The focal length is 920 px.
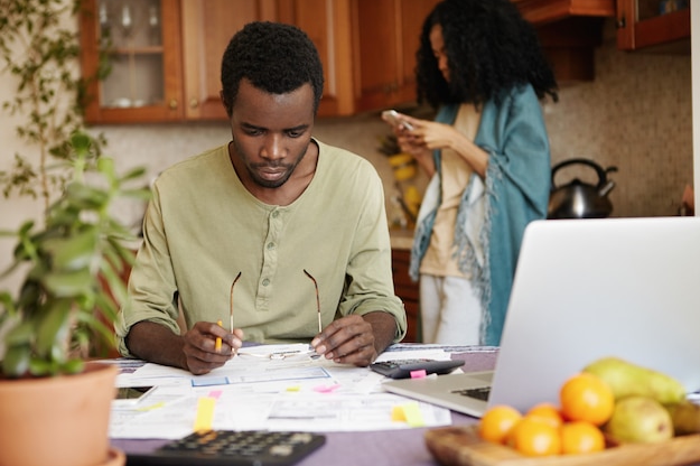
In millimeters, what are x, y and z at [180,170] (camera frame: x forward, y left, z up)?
(1893, 349, 128)

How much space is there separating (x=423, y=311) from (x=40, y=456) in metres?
2.27

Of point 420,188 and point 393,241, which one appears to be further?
point 420,188

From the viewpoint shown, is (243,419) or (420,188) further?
(420,188)

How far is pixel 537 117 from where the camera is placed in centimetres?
279

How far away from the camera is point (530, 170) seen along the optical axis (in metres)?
2.79

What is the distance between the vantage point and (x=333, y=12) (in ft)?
14.3

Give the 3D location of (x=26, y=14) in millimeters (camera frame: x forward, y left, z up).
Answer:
(4477, 1579, 1068)

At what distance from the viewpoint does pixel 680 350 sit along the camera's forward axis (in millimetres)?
1171

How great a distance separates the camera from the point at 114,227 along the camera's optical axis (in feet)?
2.76

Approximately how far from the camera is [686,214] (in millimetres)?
2166

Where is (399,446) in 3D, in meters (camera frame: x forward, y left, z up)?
(1.00, -0.05, -0.23)

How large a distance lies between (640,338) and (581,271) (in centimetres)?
17

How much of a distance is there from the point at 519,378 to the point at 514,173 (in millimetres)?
1815

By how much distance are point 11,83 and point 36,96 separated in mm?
152

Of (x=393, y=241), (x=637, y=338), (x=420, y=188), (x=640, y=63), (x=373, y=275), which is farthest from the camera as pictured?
(x=420, y=188)

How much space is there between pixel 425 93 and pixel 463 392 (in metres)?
2.10

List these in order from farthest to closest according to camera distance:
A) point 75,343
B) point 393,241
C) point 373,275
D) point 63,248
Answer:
point 393,241, point 373,275, point 75,343, point 63,248

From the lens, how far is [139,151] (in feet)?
15.5

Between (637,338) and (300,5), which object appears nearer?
(637,338)

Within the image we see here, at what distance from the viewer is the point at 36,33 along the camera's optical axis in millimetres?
4528

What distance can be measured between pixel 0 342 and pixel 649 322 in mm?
732

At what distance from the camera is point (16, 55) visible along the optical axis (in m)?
4.55
